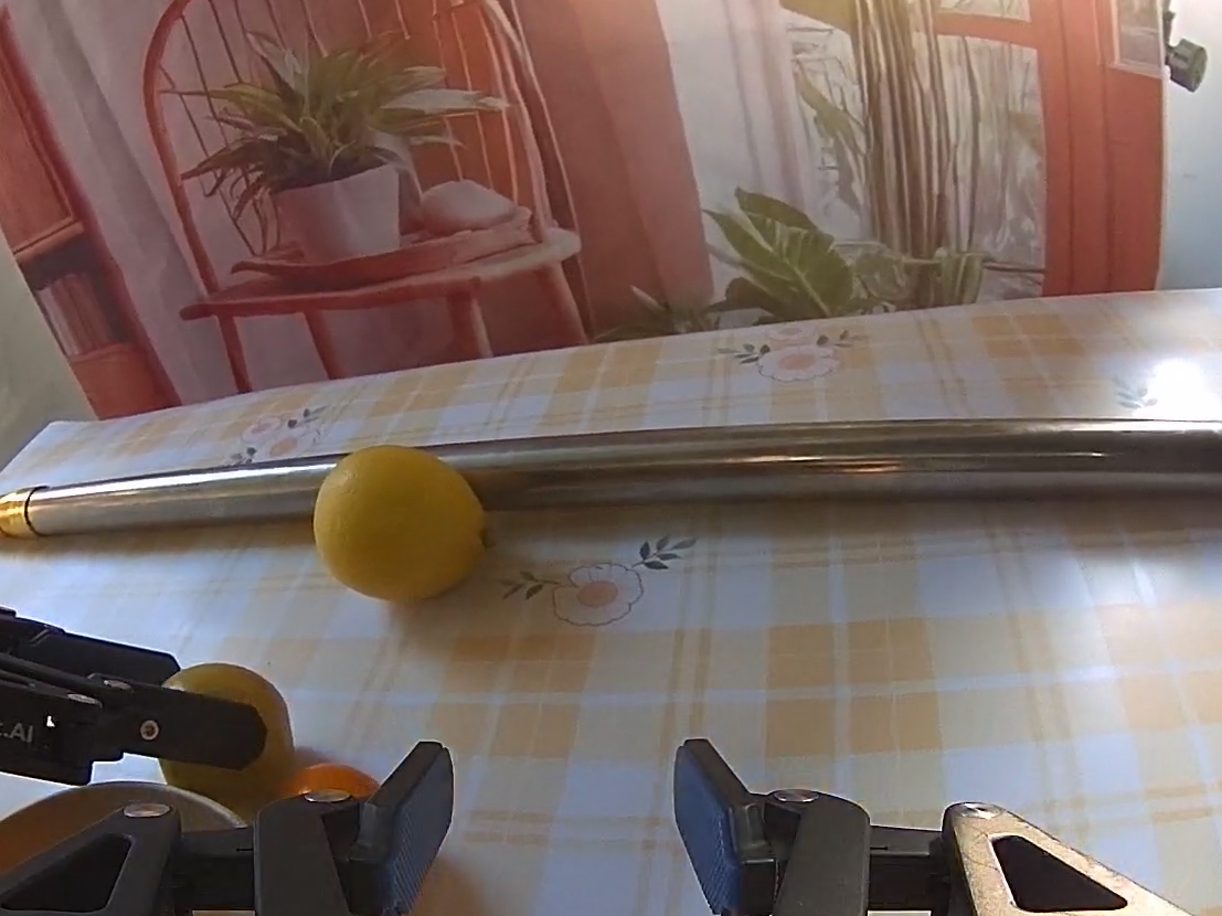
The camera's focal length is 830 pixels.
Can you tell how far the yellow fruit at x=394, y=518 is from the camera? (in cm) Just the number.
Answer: 27.0
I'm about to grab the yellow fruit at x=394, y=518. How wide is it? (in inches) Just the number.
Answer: 2.4
